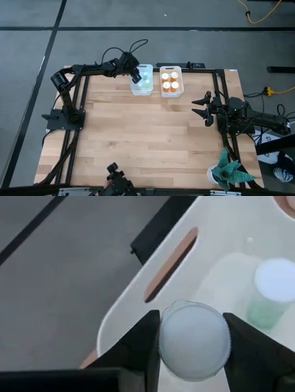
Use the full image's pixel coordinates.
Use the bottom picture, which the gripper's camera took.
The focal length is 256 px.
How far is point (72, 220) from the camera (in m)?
1.459
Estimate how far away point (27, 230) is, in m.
1.490
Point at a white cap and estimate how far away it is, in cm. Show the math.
Location: (193, 339)
Opposite edges: (194, 301), (194, 381)
Apparent size = 381 - 301 = 80 px
Real size ≈ 2.7 cm
Distance = focal length · real size / apparent size = 256 · 2.7 / 80 = 8.6 cm
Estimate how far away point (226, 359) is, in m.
0.086
